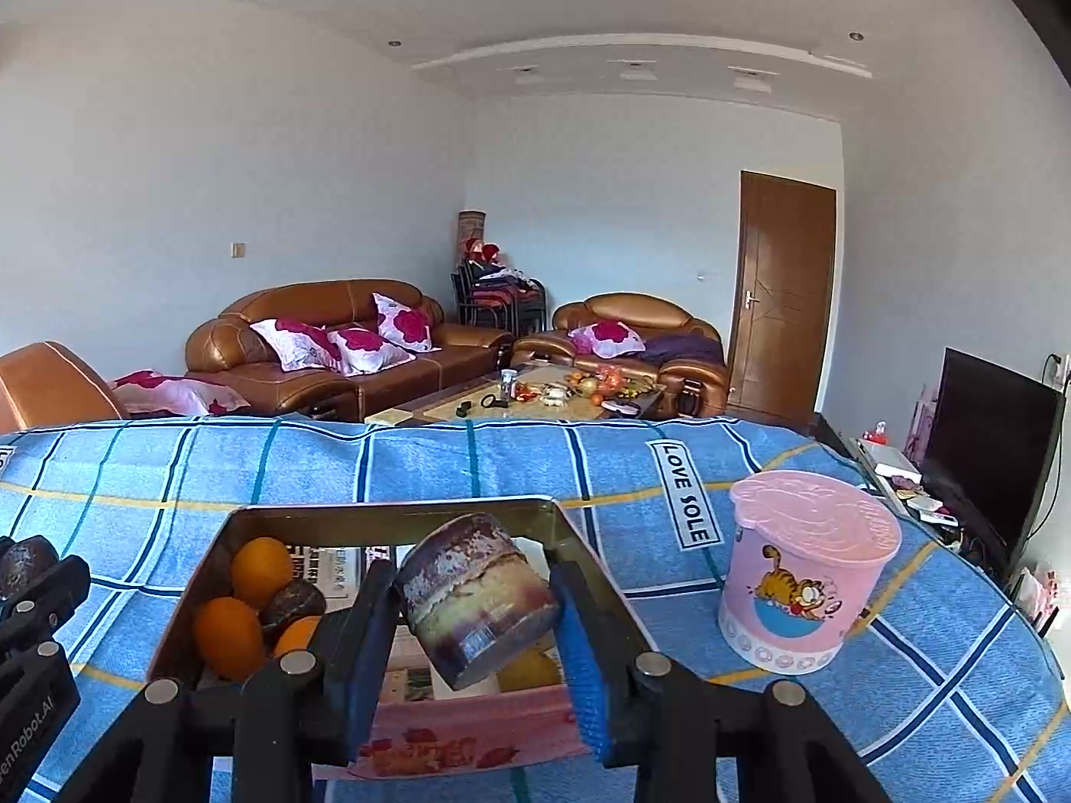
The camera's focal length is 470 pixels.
How do the box and the cartoon cat compare, which is closer to the camera?

cartoon cat

Confirm or deny: the stubby purple-brown cut chunk is wider than 1.2 cm. Write 1 for yes and 0 for no.

1

how far away is the stubby purple-brown cut chunk from the camera in this shot
Give it in cm.

9.2

